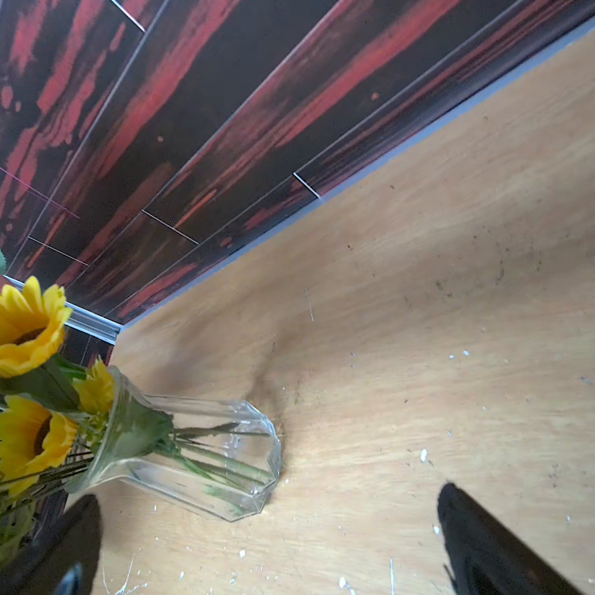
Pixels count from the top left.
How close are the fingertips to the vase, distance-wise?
0.232 m

